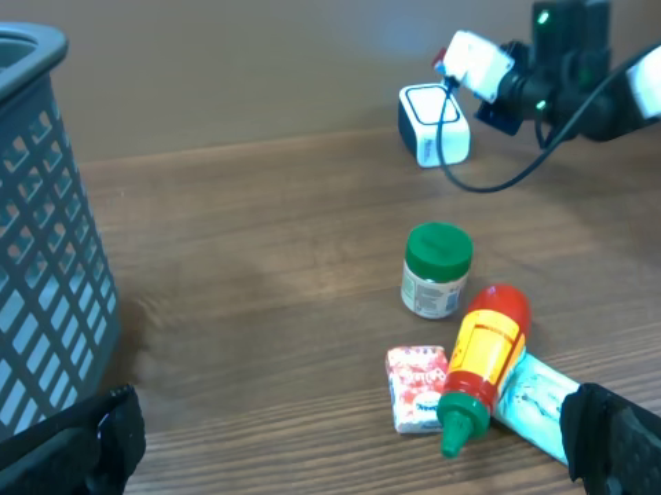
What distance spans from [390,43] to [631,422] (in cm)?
74.0

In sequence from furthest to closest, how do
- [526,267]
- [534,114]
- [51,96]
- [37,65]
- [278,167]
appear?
[278,167], [526,267], [534,114], [51,96], [37,65]

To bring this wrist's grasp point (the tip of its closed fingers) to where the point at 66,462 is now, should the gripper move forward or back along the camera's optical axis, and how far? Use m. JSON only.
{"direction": "back", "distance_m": 0.020}

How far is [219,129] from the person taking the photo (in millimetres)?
759

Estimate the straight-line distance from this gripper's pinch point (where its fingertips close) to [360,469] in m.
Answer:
0.306

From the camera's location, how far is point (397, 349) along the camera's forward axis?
41.8 cm

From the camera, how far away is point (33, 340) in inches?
12.19

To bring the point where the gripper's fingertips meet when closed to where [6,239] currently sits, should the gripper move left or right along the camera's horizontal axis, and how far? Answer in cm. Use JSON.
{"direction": "left", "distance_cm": 20.0}

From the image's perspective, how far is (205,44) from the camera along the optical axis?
26.45 inches

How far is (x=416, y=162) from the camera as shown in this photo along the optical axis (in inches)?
27.93

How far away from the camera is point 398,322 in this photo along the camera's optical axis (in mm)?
473

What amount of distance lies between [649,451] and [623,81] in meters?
0.410

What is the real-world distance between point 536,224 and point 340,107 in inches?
15.09

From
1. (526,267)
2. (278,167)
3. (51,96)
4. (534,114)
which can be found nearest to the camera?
(51,96)

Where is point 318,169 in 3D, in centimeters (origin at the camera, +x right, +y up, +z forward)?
(-1.7, 12.2, 70.4)

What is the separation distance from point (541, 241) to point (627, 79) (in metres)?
0.235

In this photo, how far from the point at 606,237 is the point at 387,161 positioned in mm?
335

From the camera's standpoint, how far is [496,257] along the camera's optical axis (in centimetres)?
54.0

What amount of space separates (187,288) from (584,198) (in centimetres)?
55.4

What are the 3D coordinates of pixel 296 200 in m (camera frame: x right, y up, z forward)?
(-0.047, 0.068, 0.647)

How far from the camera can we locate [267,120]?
765 millimetres

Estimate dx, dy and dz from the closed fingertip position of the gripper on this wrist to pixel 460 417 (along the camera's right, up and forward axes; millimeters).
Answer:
(95, -97, 241)

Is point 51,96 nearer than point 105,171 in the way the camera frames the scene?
Yes

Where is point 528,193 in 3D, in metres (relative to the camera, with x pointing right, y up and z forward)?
(0.292, 0.080, 0.640)

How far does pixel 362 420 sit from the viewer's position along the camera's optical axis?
1.294 feet

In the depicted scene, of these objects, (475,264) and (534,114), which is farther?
(475,264)

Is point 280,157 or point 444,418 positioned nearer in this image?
point 444,418
